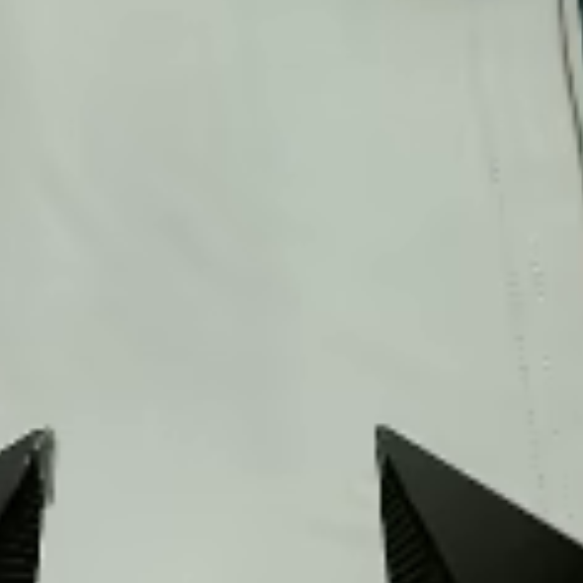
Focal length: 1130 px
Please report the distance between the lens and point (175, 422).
about 36.1 cm
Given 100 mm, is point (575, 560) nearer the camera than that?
no
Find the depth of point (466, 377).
about 33.1 cm
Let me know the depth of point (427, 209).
about 32.6 cm
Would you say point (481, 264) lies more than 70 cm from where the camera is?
no
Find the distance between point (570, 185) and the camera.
about 31.4 cm
